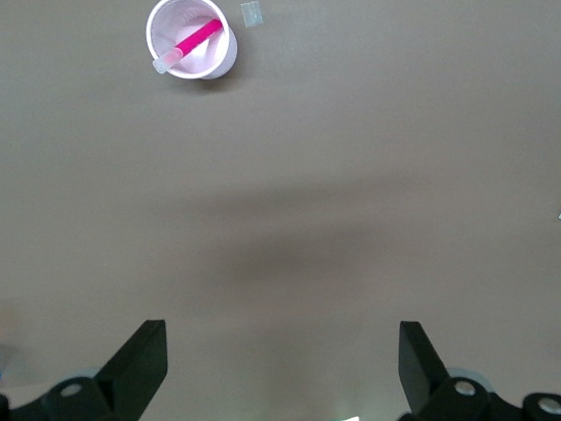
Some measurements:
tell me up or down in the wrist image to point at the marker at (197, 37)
up
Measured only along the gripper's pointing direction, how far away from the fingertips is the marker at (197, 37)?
about 32.2 cm
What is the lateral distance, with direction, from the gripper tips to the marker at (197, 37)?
left: 12.4 cm
